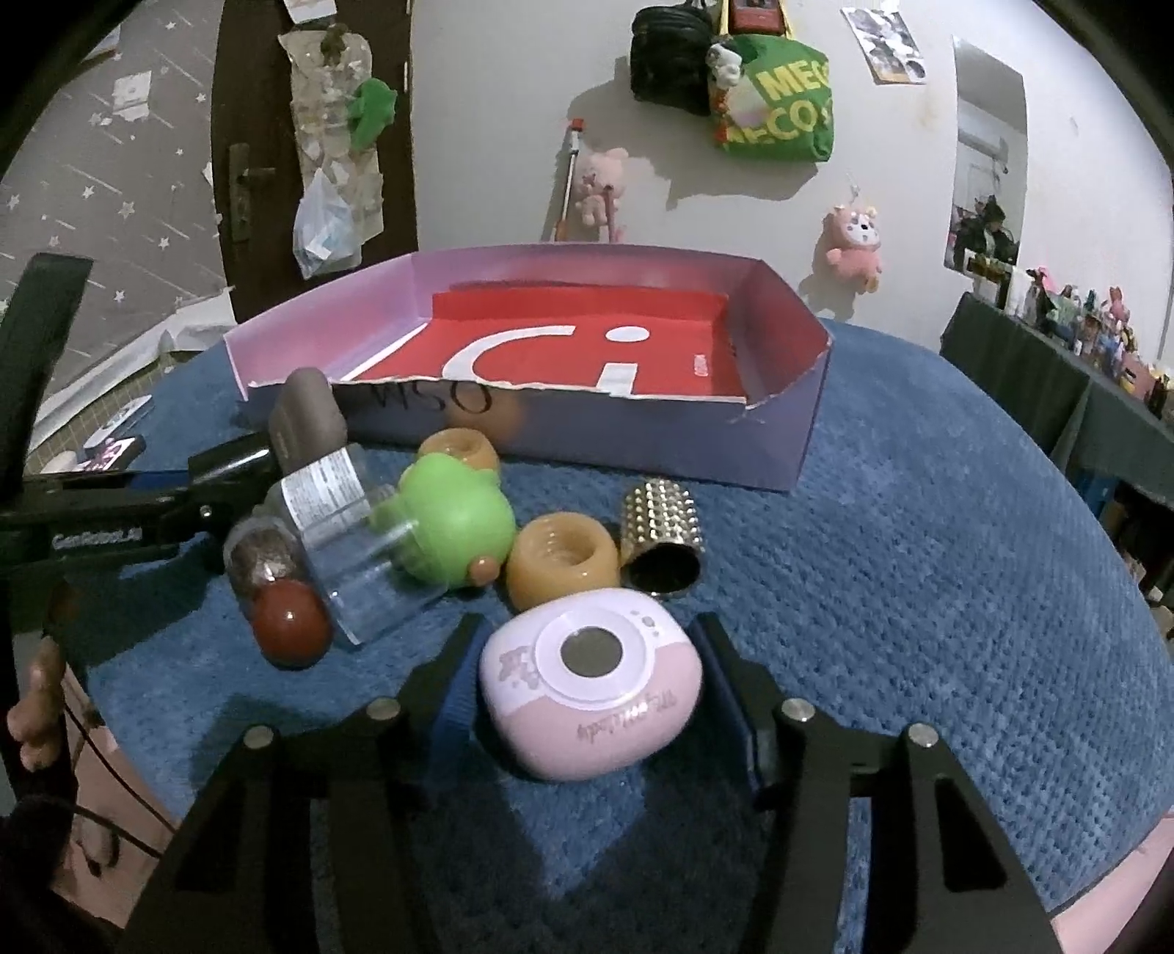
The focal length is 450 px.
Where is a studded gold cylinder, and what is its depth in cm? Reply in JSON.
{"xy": [660, 543], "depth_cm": 12.4}
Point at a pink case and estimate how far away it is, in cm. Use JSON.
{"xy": [594, 682], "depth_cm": 9.0}
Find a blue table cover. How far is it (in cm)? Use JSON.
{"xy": [917, 558], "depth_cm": 14.4}
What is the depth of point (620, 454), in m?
0.182
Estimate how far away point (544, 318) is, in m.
0.355
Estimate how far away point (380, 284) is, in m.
0.324
